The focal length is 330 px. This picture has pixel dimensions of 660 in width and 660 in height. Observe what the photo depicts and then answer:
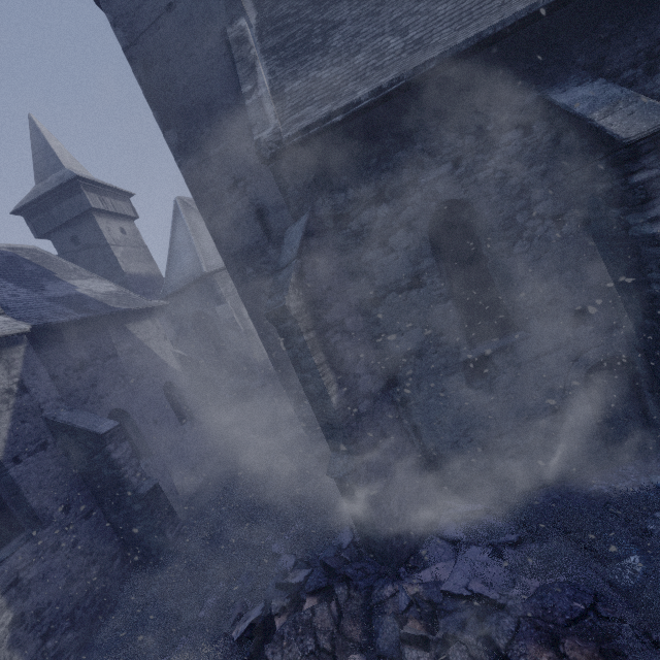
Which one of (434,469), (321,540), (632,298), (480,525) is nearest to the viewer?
(632,298)

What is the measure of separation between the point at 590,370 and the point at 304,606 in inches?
237

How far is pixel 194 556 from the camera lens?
8.32m

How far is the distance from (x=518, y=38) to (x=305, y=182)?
12.2 feet

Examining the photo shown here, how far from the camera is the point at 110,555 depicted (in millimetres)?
8484

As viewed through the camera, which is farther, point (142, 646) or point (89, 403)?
point (89, 403)

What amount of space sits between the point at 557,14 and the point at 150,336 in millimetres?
14789

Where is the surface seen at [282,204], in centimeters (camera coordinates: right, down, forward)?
(-116, -304, 802)

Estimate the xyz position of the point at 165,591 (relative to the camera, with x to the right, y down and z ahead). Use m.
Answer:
(-3.76, 5.98, 7.54)

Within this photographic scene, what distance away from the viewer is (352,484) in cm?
516

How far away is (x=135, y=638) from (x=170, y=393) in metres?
8.67

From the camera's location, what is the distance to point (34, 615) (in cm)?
669

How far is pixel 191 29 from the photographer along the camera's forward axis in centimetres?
762

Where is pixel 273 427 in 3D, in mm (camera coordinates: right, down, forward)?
(-2431, 4215, 14273)

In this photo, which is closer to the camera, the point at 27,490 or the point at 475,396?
the point at 475,396

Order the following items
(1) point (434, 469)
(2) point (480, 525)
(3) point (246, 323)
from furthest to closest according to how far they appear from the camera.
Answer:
(3) point (246, 323), (1) point (434, 469), (2) point (480, 525)

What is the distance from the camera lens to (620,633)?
3.53 m

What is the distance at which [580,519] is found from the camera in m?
4.96

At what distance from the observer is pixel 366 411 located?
5.46 metres

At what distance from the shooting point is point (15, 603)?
21.3 ft

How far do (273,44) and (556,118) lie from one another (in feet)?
18.5

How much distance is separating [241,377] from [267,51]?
40.5 ft
